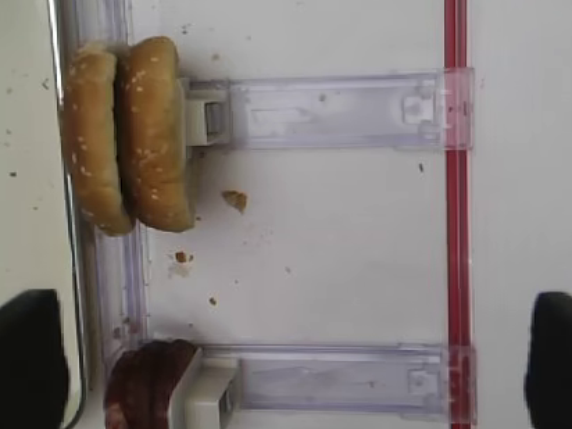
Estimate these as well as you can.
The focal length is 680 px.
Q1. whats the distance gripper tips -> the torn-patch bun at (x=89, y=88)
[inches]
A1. 6.3in

